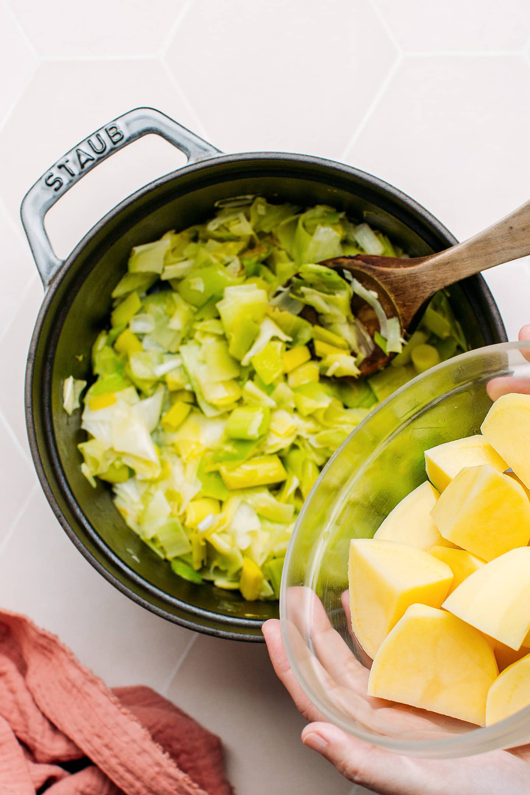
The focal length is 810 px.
Q: Estimate the distance between the camera and the yellow potato chunk located at 435,664. Answer in cm.
A: 32.5cm
Q: Depth estimate for the cast iron pot rim, please. Answer in cm.
A: 43.8cm
Q: Not the pixel distance, the real one: how far is the cast iron pot rim located at 48,434 from the yellow potato chunk located at 435,664, in cm?
A: 23.3cm
Q: Grasp planning: width of the black cast iron pot, in cm?
A: 25.4cm
Q: Please check if the yellow potato chunk located at 435,664's width goes beyond 1.9cm. Reply YES or NO.
A: YES
Q: Judging by the image, how wide do you think the cast iron pot rim is, in cm?
A: 23.7cm
